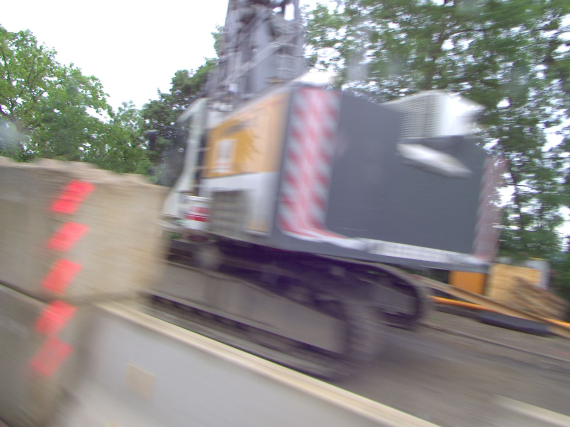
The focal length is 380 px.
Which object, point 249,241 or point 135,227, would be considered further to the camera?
point 249,241

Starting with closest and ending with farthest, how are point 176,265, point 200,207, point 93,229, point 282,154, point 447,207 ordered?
point 93,229
point 282,154
point 447,207
point 200,207
point 176,265

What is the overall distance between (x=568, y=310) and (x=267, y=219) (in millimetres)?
9374

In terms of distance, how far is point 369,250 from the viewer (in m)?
3.45

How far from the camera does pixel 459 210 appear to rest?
13.3ft

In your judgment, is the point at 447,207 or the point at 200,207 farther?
the point at 200,207

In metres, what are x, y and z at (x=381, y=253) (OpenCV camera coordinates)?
(0.89, 0.36, 3.51)

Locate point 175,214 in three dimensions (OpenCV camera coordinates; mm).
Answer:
(-1848, 18, 6517)

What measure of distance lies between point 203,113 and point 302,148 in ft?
10.9

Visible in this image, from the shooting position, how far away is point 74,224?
235 cm

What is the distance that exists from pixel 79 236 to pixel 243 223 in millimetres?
1688

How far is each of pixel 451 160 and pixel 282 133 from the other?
200cm

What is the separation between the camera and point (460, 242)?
4.07m

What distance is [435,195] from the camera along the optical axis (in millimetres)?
3870

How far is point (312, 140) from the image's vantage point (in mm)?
3264

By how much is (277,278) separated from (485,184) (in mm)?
3075

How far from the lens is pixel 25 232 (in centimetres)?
248

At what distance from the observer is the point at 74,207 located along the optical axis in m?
2.33

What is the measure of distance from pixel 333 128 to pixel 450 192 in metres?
1.51

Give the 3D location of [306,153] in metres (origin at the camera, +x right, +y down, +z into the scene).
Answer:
(0.18, -0.49, 3.25)

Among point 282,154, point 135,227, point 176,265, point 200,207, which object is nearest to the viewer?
point 135,227

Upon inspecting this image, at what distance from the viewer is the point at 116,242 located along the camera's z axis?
259 centimetres
